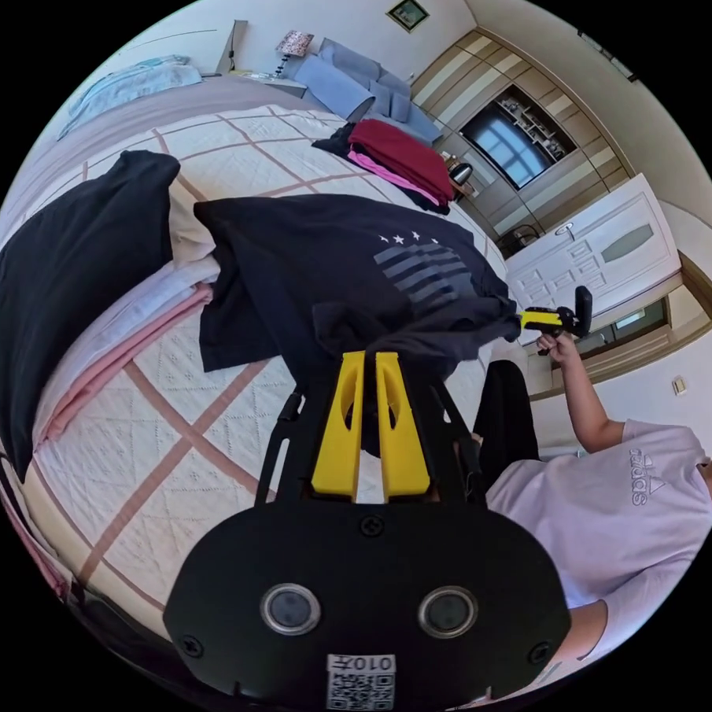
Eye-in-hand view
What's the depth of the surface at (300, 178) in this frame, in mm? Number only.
313
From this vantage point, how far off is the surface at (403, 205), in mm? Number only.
445
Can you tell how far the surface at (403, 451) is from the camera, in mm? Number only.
71
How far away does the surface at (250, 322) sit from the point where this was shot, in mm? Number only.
189
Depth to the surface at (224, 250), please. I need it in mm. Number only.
176
